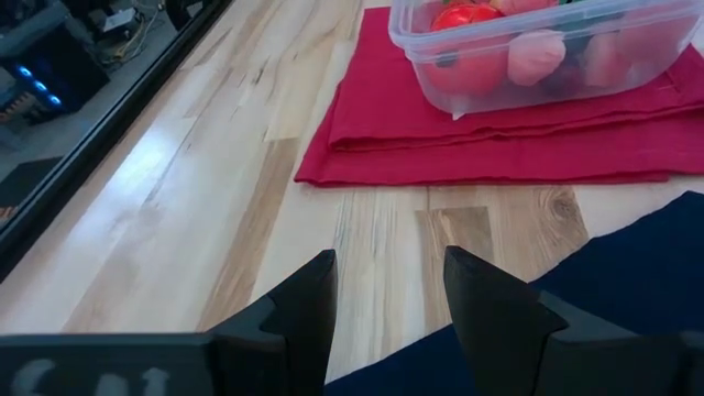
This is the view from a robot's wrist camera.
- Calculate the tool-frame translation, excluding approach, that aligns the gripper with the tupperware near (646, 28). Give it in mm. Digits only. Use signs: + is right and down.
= [134, -77]
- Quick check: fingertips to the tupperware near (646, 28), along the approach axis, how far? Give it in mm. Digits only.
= 98
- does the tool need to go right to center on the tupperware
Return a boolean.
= True
